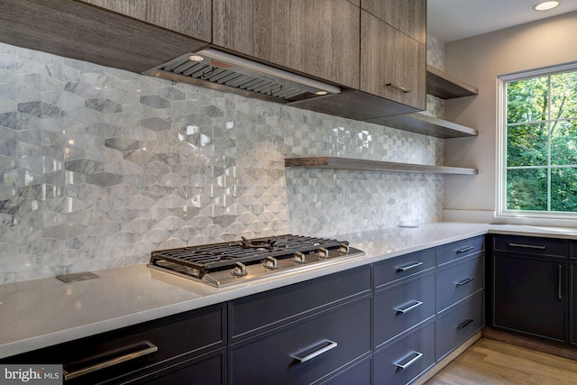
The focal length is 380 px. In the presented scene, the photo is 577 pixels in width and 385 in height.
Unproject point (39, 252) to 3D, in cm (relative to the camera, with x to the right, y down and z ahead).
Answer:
(-88, 21, 134)

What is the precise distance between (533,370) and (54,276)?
289 centimetres

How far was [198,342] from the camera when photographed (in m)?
1.13

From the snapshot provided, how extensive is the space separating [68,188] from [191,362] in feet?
2.63

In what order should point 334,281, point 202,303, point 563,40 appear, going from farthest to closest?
1. point 563,40
2. point 334,281
3. point 202,303

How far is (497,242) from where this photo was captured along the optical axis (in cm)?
298

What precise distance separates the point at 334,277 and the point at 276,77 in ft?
2.94

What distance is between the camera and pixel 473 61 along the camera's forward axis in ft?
11.9

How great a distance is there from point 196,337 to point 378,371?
112 cm

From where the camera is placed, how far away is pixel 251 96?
203cm

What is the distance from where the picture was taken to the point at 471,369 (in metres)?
2.55

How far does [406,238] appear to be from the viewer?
7.83 ft

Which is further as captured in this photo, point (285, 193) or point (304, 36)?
point (285, 193)

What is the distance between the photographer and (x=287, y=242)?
6.11 ft

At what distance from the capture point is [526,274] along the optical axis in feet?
9.40

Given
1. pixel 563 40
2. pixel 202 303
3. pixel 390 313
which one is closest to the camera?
pixel 202 303

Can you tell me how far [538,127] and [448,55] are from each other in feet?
3.58

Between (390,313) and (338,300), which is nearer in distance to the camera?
(338,300)

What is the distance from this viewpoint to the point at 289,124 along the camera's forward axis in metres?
2.26

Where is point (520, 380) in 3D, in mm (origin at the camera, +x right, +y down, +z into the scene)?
(1472, 1189, 2416)

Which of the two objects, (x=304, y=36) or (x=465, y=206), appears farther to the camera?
(x=465, y=206)

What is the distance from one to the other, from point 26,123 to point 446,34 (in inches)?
138

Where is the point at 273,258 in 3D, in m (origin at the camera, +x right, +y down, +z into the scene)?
(-0.06, 0.26, 1.48)
